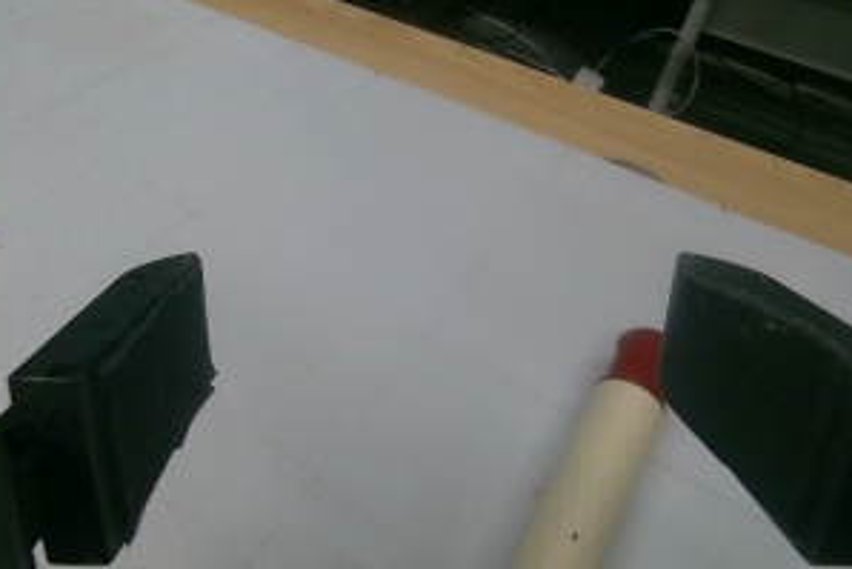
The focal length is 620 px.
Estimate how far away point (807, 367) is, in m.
0.070
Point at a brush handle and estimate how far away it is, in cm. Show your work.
Position in the image: (561, 556)
Edge pixels: (562, 466), (627, 496)
Size in the image = √((627 - 562)² + (496 - 466)²) = 72 px
Real size ≈ 2.1 cm
Depth = focal length · real size / size in the image = 620 · 2.1 / 72 = 18.1 cm
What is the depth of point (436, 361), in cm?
22.9
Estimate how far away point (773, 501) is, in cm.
7.5
